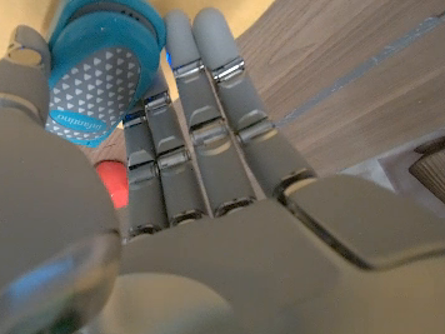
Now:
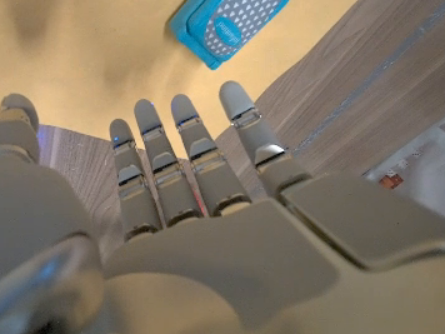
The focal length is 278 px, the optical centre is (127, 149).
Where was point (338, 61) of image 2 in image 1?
[285, 72]
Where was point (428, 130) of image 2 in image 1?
[369, 160]
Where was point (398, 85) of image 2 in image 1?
[345, 111]
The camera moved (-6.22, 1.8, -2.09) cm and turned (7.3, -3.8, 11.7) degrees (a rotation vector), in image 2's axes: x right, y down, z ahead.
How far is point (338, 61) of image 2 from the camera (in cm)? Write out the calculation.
Match in image 1: (285, 72)
Lens distortion: small, but non-square pixels can throw off triangulation
Depth ≈ 29.6 cm
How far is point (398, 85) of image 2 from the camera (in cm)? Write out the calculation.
Match in image 1: (345, 111)
Lens distortion: small, but non-square pixels can throw off triangulation
Depth ≈ 35.9 cm
